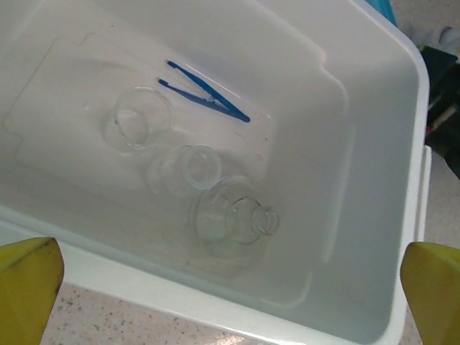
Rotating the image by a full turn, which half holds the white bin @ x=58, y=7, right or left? left
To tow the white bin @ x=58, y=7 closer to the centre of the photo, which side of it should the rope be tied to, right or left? right
